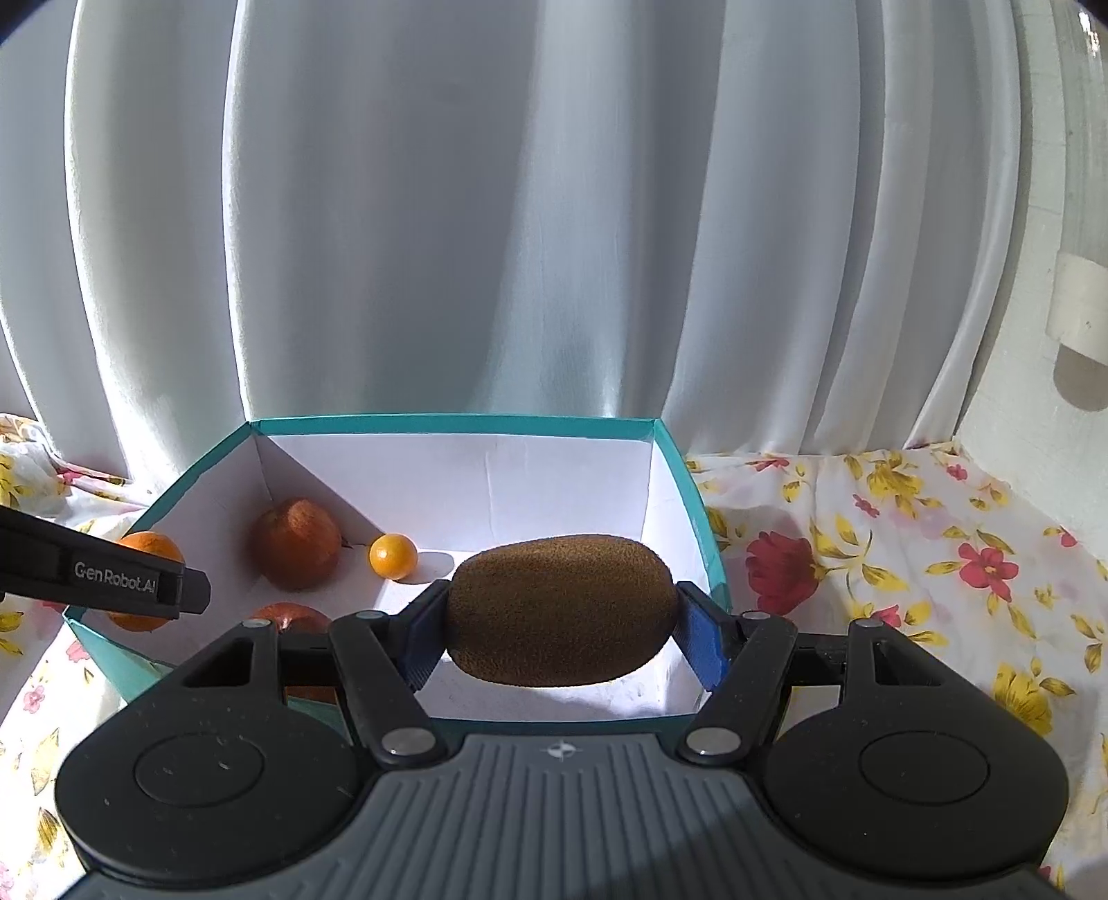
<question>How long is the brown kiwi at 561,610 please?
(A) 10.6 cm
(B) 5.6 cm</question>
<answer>B</answer>
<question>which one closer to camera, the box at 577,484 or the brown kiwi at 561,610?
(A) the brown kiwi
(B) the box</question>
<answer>A</answer>
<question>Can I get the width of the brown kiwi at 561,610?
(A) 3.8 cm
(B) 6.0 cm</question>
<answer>A</answer>
